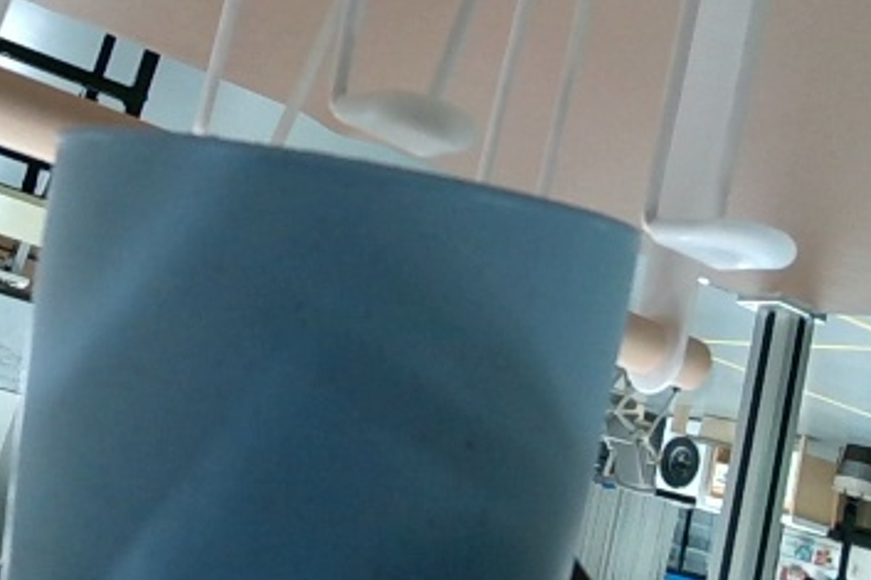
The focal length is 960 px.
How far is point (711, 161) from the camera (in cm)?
20.9
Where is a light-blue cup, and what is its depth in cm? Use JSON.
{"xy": [324, 373], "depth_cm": 9.2}
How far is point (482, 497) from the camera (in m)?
0.098
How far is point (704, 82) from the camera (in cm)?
22.9
